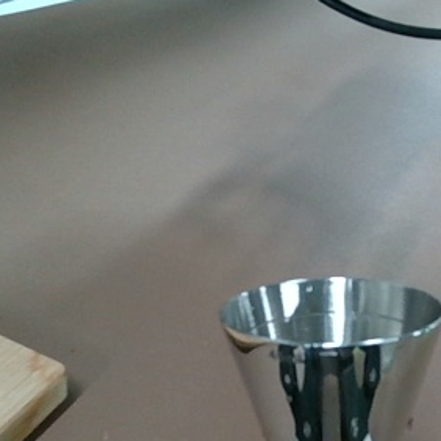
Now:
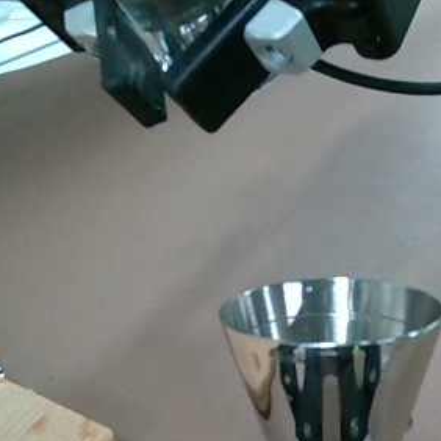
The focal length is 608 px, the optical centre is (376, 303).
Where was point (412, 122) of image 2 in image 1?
[380, 98]
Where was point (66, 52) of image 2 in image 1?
[22, 9]
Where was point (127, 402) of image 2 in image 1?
[81, 343]
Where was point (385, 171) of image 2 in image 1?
[353, 141]
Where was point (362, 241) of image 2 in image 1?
[328, 204]
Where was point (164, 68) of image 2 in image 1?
moved
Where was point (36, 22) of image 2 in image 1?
out of view
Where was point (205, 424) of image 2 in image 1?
[163, 367]
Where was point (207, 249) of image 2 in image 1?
[169, 202]
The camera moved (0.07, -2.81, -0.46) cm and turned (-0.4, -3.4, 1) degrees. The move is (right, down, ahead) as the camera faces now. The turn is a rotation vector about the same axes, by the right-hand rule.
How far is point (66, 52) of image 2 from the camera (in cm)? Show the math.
In image 1: (22, 9)
Lens distortion: too large to triangulate
Estimated depth ≈ 54.6 cm
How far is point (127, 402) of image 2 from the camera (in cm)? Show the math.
In image 1: (81, 343)
Lens distortion: small
Corrected for the turn = (81, 343) rotated by (0.4, 3.4, -1) degrees = (125, 342)
Shift in y = 342 - 402 = -60 px
Pixels from centre = 342 - 303 = 39 px
Depth = (focal length · move down - pixels from centre · move ahead) / shift = (608 · (-2.81) - 39 · (-0.46)) / (-60) = (-1708.48 - (-17.94)) / (-60) = -1690.54 / (-60) = 28.2 cm
